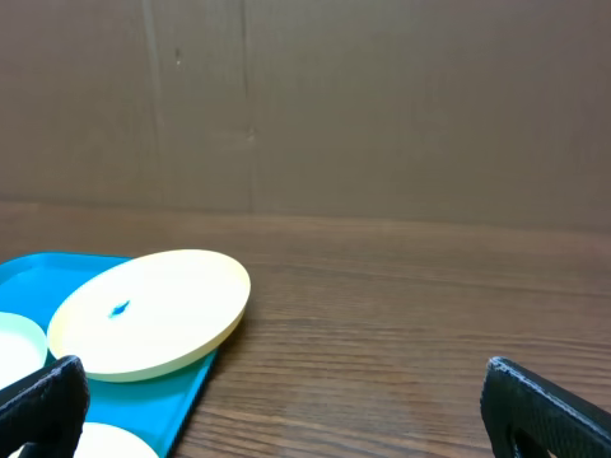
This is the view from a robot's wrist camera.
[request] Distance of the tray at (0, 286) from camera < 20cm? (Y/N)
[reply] N.
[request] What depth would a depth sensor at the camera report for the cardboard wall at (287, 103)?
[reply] The cardboard wall at (287, 103) sits about 57.7cm away.
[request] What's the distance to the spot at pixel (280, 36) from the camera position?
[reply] The depth is 54.1cm.
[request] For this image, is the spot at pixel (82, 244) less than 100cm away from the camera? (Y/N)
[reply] Y.
